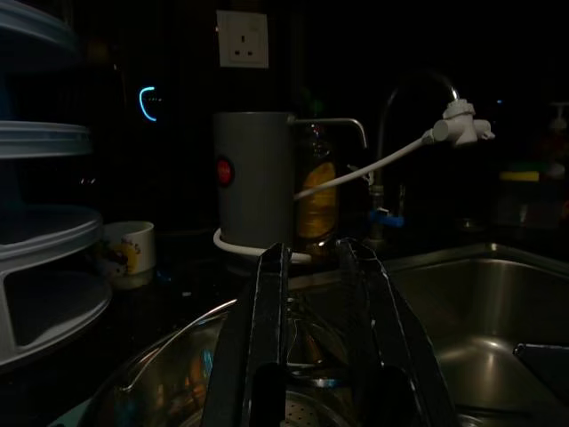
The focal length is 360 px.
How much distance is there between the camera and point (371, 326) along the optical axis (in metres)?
0.07

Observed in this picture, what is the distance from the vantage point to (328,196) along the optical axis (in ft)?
2.08

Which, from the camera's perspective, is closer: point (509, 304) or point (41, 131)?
point (41, 131)

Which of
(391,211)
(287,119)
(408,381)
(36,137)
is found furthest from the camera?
(391,211)

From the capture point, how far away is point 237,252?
1.685 ft

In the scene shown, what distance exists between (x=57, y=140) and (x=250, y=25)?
1.161 ft

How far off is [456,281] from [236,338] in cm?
68.7

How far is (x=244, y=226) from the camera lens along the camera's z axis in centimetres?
52.8

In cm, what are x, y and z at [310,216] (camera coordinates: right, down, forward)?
(3.9, 2.0, 63.3)

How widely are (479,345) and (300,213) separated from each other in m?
0.43

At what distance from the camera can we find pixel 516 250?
0.70m

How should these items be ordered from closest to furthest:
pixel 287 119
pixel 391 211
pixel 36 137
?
1. pixel 36 137
2. pixel 287 119
3. pixel 391 211

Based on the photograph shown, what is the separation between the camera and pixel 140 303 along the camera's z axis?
0.46 meters

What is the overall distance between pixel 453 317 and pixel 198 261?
0.48 meters

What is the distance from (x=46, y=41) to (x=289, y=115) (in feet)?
0.95

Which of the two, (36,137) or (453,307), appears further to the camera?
(453,307)

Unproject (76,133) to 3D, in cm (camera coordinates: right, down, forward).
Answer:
(-22.1, -7.3, 37.9)

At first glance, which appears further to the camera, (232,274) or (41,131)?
(232,274)

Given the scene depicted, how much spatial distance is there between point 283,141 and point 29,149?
0.30 m

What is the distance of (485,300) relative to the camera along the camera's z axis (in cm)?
68.1

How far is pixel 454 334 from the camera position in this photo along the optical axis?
0.68 metres

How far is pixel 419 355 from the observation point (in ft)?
0.23

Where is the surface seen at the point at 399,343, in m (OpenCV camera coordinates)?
(0.022, 0.027, 0.070)
